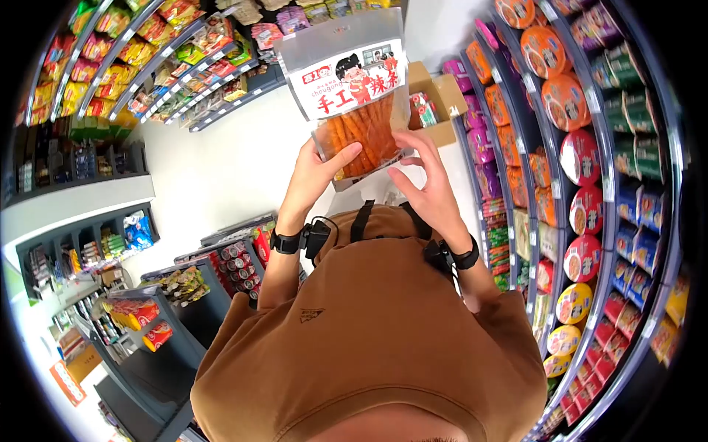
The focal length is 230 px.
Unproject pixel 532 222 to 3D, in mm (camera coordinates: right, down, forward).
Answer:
(839, 11, 799)

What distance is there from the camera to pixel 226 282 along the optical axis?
1223mm

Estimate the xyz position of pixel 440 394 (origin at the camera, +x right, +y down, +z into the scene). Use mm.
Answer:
(82, 157, 148)

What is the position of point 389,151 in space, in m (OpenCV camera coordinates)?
(0.061, -0.107, 0.341)

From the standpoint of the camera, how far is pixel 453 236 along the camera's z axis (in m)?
0.312

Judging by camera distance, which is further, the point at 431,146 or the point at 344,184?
the point at 344,184

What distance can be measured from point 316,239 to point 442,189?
21.0 centimetres

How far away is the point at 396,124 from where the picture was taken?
0.317 meters

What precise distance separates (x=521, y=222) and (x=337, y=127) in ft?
3.547

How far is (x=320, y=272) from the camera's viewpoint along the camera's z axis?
1.193 feet

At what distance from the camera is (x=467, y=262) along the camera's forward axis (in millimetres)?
322

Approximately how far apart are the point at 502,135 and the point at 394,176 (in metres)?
0.956

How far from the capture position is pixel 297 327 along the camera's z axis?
0.802 feet

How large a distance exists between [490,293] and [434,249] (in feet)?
0.488

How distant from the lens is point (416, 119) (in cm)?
118.9

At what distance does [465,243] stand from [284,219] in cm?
27.9

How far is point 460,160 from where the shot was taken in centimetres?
142.2

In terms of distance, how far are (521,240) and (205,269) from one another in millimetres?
1528

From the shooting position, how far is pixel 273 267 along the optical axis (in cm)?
37.4
